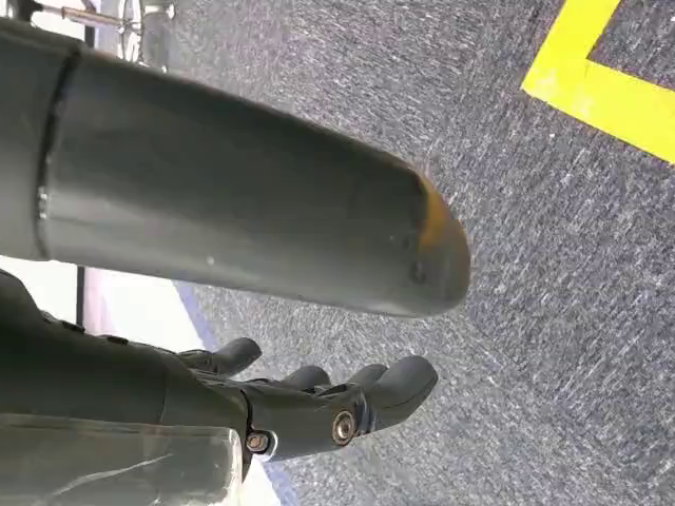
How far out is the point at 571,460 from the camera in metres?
0.614

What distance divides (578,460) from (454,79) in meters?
0.548

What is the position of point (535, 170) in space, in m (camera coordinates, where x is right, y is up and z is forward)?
(0.255, 0.107, 0.608)

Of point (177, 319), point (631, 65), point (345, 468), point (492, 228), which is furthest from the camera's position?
point (177, 319)

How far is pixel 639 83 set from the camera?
0.514m

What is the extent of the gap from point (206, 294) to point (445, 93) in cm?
102.0

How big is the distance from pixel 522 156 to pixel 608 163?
10.4cm

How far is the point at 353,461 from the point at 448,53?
0.803 m

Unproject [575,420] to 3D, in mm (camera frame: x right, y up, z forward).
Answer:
(305, -216, 603)

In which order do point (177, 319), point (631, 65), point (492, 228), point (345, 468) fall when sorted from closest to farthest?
point (631, 65) → point (492, 228) → point (345, 468) → point (177, 319)

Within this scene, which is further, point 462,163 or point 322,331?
point 322,331

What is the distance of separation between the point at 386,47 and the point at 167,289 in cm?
128.9

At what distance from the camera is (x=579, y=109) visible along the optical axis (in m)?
0.561

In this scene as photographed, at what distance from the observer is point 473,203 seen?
68.4 centimetres

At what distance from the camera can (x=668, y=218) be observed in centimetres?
50.6

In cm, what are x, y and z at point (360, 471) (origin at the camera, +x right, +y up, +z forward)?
(4.6, -46.1, 95.9)

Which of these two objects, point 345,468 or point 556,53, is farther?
point 345,468

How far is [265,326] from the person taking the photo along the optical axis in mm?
1186

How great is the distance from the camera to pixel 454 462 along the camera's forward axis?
0.764m

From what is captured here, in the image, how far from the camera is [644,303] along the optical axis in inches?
20.86

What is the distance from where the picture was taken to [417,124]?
742mm

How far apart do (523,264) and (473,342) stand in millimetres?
151

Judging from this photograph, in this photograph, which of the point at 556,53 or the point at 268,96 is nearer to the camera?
the point at 556,53
